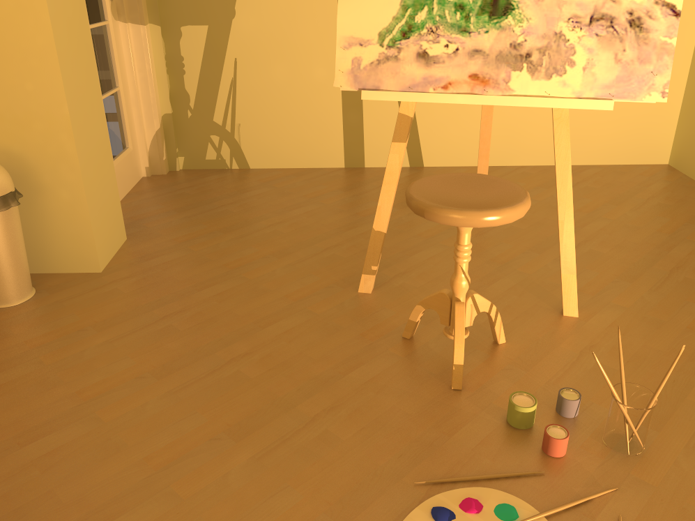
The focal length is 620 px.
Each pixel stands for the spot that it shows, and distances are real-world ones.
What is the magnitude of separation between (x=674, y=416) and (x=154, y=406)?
1.45 metres

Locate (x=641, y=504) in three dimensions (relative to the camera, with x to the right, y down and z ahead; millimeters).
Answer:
(677, 561, 1420)

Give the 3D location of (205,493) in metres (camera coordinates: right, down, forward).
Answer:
(-0.34, 0.55, 1.46)

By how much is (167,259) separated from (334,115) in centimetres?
150

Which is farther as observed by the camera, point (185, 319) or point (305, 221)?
point (305, 221)

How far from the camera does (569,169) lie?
2054 millimetres

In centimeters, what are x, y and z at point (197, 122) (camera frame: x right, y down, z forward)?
(-89, -82, 366)

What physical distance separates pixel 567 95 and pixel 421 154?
72.3 inches

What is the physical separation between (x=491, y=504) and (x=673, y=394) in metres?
0.73

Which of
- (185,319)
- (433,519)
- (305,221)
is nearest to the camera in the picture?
(433,519)

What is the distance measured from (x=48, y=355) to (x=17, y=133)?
855mm

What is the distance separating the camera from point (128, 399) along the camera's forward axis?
5.84 ft

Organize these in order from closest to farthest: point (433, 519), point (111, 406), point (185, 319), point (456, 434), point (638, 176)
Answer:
point (433, 519)
point (456, 434)
point (111, 406)
point (185, 319)
point (638, 176)

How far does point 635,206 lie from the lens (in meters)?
3.16

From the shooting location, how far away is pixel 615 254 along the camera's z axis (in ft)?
8.64

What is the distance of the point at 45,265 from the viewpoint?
8.19 feet

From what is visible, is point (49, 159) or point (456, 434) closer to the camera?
point (456, 434)

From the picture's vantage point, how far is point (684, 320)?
7.05 ft

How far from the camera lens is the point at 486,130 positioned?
109 inches

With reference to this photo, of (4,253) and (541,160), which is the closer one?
(4,253)

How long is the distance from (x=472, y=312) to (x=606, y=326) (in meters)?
0.55

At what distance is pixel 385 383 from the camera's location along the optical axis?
1.84 meters

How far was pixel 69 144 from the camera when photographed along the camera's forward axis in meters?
2.29
